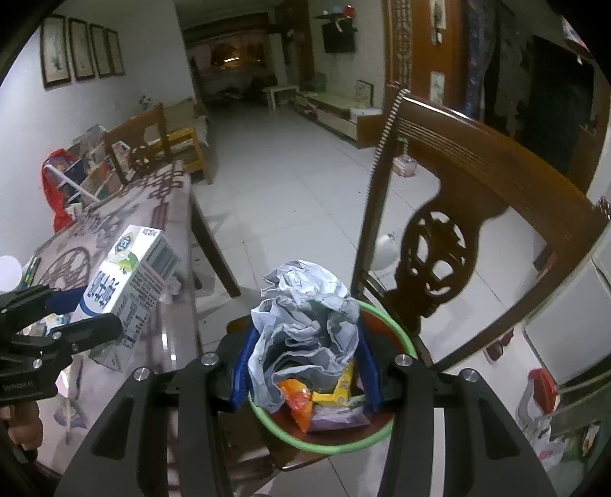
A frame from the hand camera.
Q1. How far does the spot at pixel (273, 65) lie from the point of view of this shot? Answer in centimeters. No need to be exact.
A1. About 347 cm from the camera.

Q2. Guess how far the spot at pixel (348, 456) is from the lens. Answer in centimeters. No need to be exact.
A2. I'd say 64 cm.

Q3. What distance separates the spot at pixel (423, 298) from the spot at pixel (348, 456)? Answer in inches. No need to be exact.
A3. Around 28 in, point to point.

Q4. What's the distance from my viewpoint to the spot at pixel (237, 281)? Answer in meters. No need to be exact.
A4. The spot at pixel (237, 281) sits about 1.25 m away.

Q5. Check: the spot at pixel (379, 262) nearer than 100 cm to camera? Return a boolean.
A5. true

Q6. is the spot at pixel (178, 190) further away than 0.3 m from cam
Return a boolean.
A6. true

